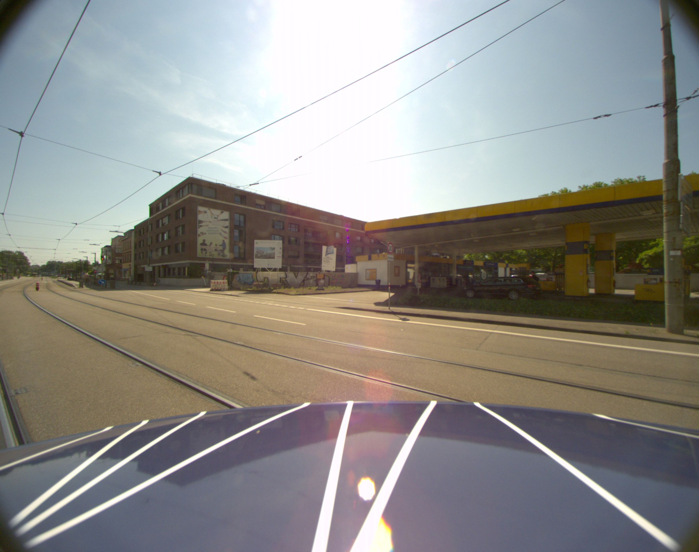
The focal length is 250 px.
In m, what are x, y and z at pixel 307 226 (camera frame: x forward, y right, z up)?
(55.53, -9.76, 11.92)

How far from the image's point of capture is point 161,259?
4901 centimetres

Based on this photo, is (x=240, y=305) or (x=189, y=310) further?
(x=240, y=305)

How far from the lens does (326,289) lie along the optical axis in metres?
23.9

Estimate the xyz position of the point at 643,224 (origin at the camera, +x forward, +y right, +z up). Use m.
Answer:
(14.93, 17.79, 3.29)

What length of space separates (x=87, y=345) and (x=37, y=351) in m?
0.75

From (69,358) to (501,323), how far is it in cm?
1161

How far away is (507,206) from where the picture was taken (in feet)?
43.2

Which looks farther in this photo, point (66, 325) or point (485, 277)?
point (485, 277)

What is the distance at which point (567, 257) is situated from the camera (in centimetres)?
1519

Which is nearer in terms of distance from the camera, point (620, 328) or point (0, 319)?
point (620, 328)

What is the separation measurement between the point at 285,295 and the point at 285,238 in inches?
1293

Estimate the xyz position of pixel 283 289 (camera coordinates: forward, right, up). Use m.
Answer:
(25.96, -7.09, -1.11)

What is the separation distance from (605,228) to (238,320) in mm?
22711

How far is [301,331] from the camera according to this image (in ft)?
24.8

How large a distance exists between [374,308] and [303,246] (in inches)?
1726

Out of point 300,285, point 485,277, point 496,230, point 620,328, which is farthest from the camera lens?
point 485,277

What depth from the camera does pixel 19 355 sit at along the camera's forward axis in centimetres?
509

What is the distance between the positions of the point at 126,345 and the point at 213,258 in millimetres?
40044

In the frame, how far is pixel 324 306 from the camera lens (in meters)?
15.1

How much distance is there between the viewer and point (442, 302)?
13.0 meters

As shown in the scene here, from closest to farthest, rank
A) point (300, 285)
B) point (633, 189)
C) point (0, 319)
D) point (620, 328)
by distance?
point (620, 328)
point (0, 319)
point (633, 189)
point (300, 285)

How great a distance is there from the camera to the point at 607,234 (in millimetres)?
18562
